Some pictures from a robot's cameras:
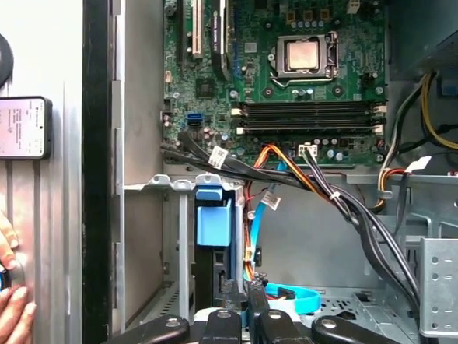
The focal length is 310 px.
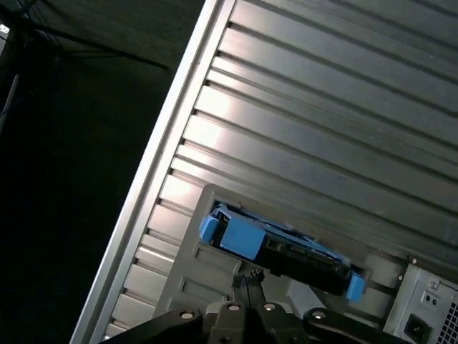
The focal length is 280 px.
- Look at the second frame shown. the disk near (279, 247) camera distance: 20 cm
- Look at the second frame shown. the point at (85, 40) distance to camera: 95 cm
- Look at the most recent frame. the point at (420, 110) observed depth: 35 cm
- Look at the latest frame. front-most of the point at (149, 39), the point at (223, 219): The point at (223, 219)
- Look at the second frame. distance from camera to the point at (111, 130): 114 cm
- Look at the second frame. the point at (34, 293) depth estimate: 115 cm
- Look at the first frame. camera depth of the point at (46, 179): 39 cm
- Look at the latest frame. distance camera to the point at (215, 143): 35 cm
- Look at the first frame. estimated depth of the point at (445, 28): 24 cm
